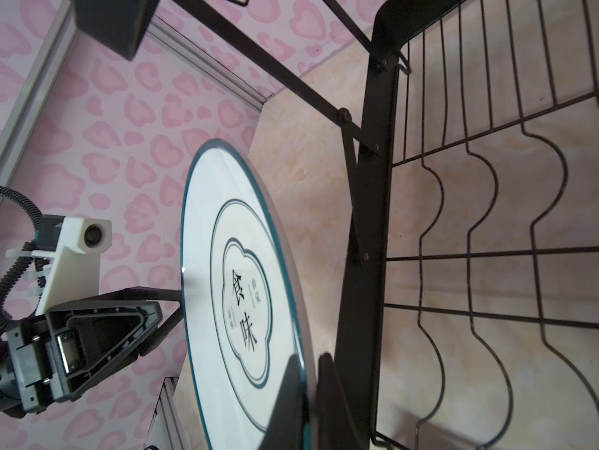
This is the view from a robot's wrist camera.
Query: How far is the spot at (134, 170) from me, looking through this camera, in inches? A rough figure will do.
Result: 23 inches
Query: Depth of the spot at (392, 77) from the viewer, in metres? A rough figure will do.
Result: 0.27 metres
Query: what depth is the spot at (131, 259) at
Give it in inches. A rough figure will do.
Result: 24 inches
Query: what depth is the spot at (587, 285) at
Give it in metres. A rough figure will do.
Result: 0.14 metres
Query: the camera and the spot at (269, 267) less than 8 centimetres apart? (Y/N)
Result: N
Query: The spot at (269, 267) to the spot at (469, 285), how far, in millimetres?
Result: 156 millimetres
